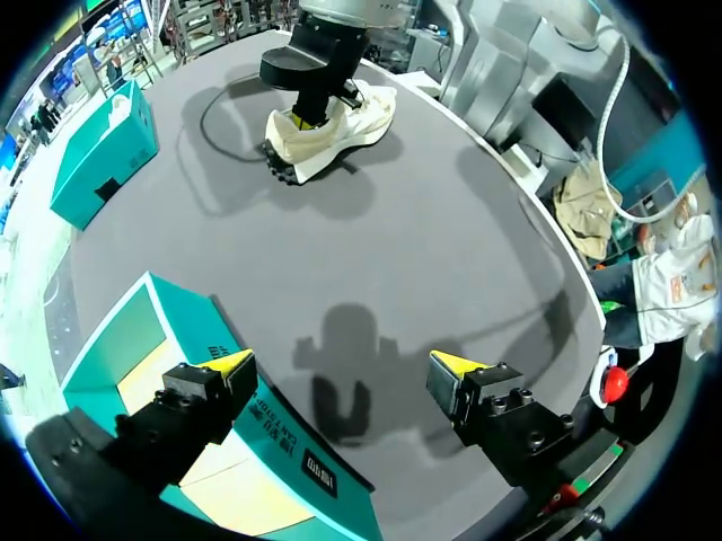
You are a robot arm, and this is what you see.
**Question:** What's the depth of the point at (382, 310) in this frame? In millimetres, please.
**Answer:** 316 millimeters

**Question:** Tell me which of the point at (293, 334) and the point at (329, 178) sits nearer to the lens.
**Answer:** the point at (293, 334)

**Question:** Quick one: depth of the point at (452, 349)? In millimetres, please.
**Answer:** 309 millimeters

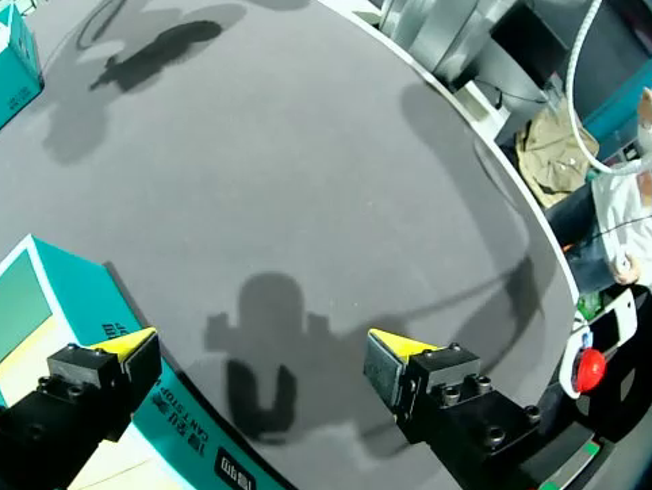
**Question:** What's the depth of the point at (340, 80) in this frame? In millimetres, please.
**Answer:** 409 millimeters

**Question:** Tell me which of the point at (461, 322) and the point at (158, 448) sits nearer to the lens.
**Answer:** the point at (158, 448)

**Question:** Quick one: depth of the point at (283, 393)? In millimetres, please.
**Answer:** 283 millimeters

